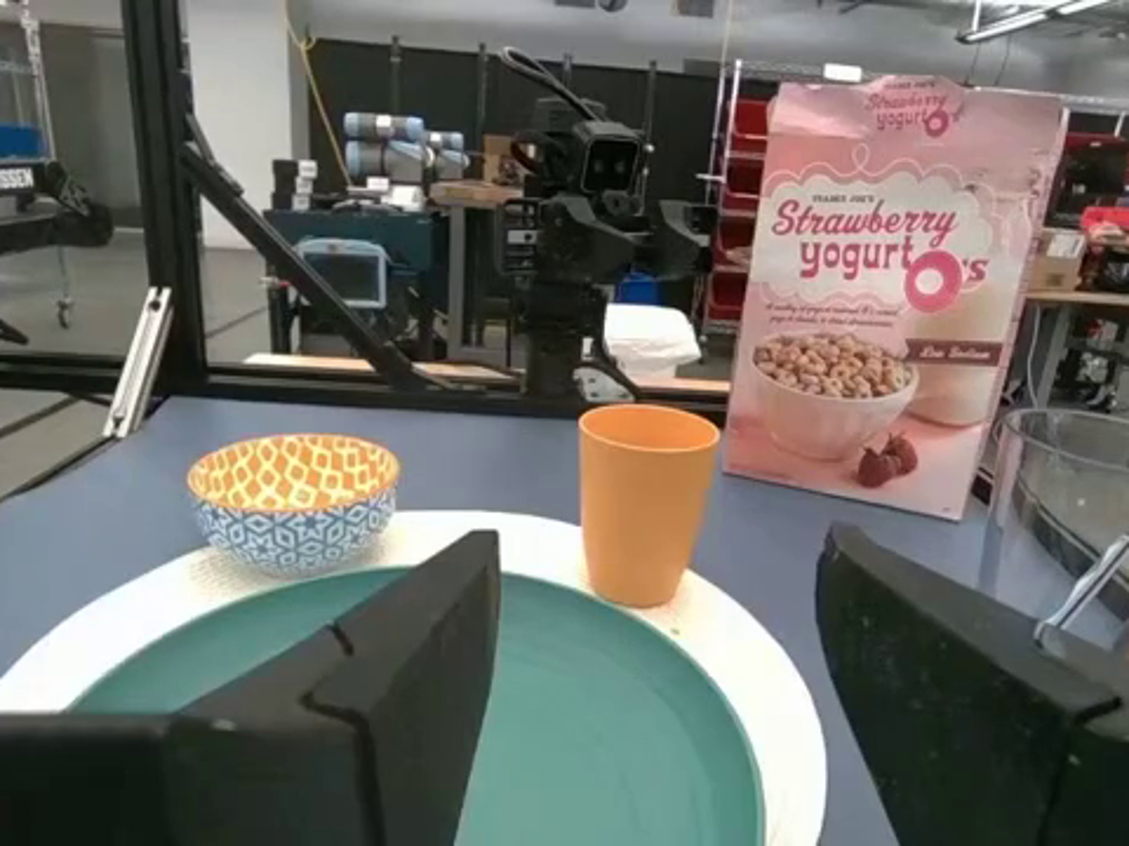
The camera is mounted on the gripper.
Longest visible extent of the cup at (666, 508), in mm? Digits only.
114
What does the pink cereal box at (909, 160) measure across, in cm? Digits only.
19.7
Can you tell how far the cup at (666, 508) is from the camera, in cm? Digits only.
39.1
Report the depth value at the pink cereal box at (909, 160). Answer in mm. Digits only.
546
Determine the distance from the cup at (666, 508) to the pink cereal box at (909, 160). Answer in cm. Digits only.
33.9
